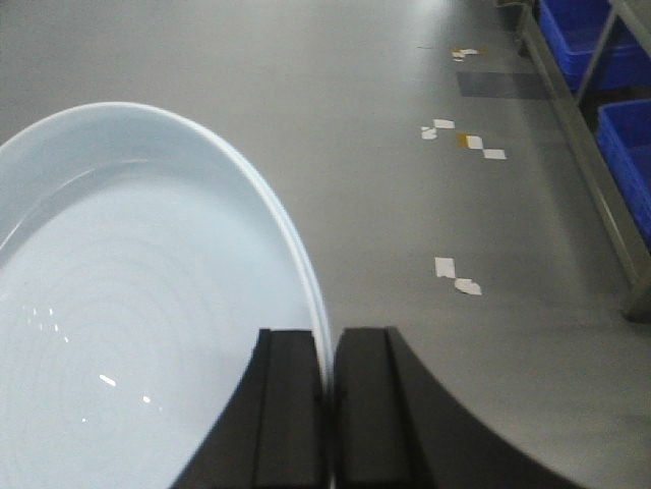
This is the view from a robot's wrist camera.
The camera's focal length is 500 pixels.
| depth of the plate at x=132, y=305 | 24 centimetres. |
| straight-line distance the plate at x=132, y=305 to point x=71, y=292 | 3 centimetres. |
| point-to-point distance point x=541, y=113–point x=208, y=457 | 200 centimetres. |
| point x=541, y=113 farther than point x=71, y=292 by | 160 centimetres. |
